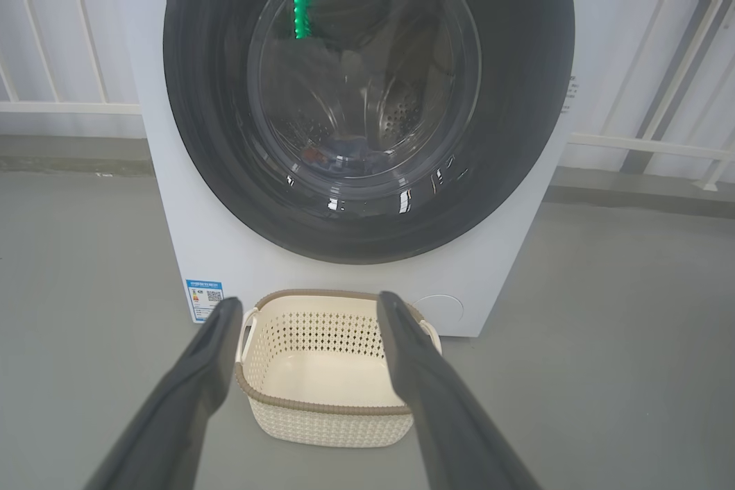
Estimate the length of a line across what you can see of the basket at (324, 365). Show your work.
Actual span ≈ 22.9 cm
Opposite edges: (324, 291), (324, 445)
Span in the image = 445 − 291 = 154 px
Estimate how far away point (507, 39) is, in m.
0.36
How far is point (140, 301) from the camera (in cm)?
73.2
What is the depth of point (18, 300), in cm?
71.5
